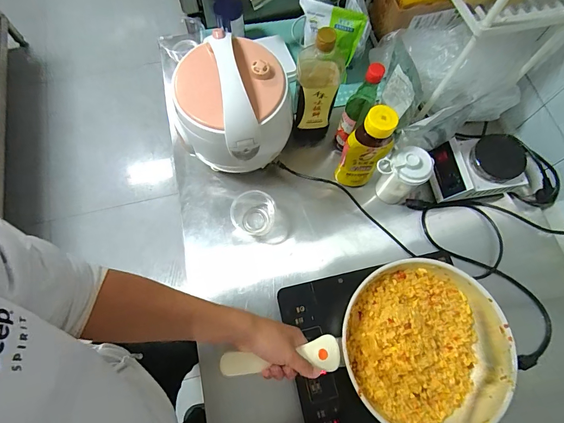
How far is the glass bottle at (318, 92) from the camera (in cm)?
68.7
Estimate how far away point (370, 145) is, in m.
0.617
